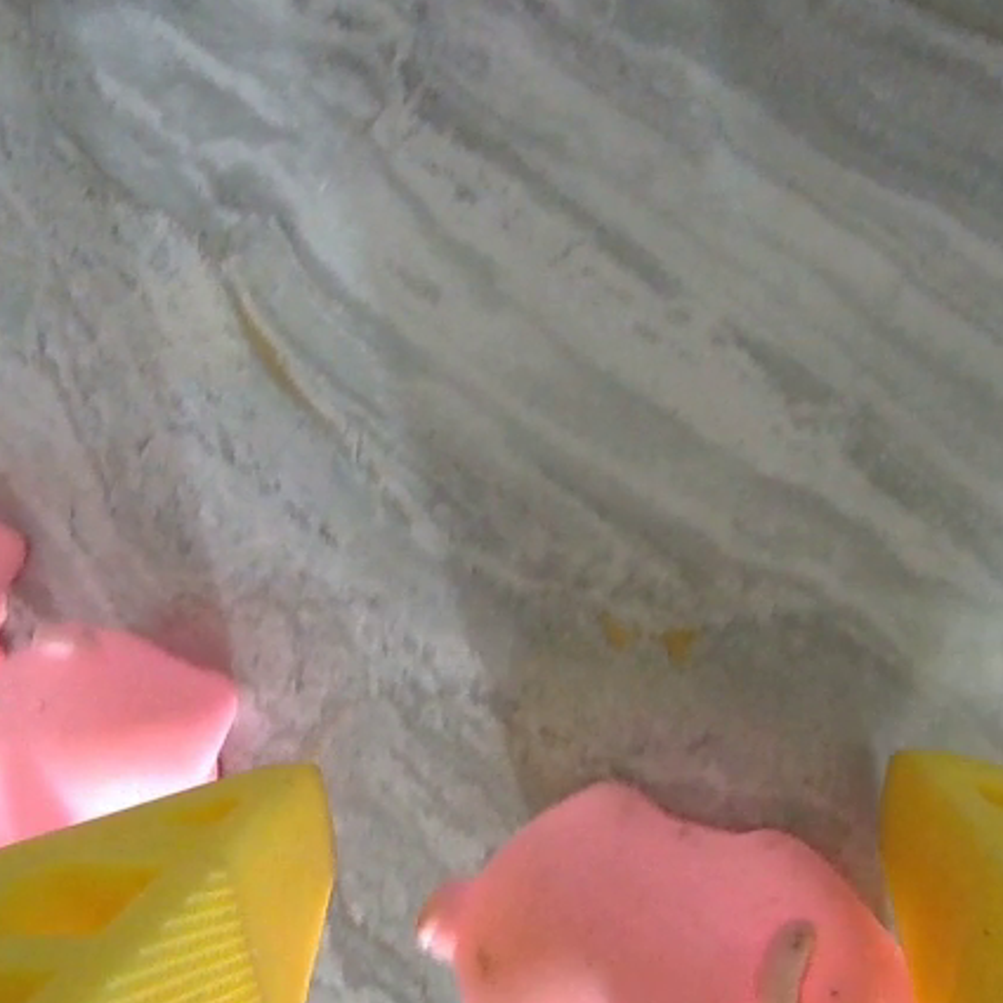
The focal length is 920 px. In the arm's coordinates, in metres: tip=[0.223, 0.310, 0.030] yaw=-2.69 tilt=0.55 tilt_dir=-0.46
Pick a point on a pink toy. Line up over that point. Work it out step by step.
Pink toy: pixel (621, 912)
Spot straight below the gripper: (643, 762)
Error right in the image ~ 0.002 m
Error up in the image ~ -0.010 m
Image right, in the arm's axes = (cos(yaw), sin(yaw)) = (cos(-2.69), sin(-2.69)) = (-0.900, -0.436)
Image up, in the arm's axes = (-sin(yaw), cos(yaw)) = (0.436, -0.900)
Move = error right * image right + error up * image up = 0.002 * (-0.900, -0.436) + (-0.010) * (0.436, -0.900) = (-0.006, 0.008) m
Target = tip + move = (0.223, 0.310) + (-0.006, 0.008) = (0.217, 0.318) m
Length of the move = sqrt((-0.006)**2 + 0.008**2) = 0.010 m
Lined up to begin with (within 0.02 m)? 0.010 < 0.02, so yes
